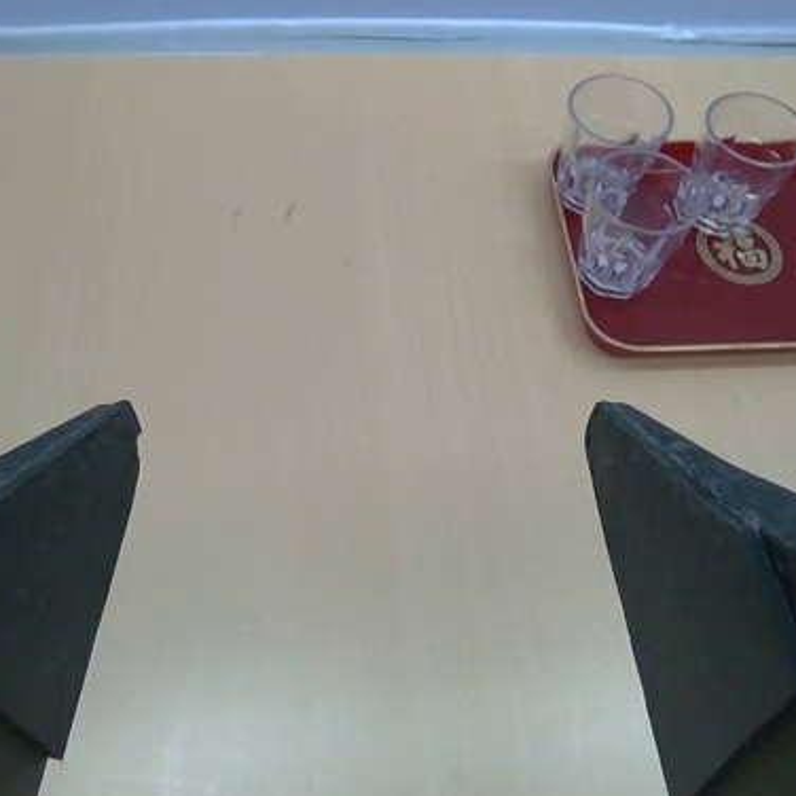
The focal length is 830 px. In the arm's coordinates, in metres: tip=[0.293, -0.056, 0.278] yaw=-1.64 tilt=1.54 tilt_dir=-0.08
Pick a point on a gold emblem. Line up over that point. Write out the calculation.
Gold emblem: at (750, 259)
Spot straight below the gripper: (350, 732)
Error right in the picture: about 0.247 m
Error up in the picture: about 0.273 m
Picture right, in the arm's axes = (cos(yaw), sin(yaw)) = (cos(-1.64), sin(-1.64)) = (-0.069, -0.998)
Picture up, in the arm's axes = (-sin(yaw), cos(yaw)) = (0.998, -0.069)
Move = error right * picture right + error up * picture up = 0.247 * (-0.069, -0.998) + 0.273 * (0.998, -0.069) = (0.255, -0.265) m
Target = tip + move = (0.293, -0.056) + (0.255, -0.265) = (0.548, -0.321) m
Length of the move = sqrt(0.255^2 + (-0.265)^2) = 0.368 m
Already lined up (within 0.02 m)? 0.368 >= 0.02, so no
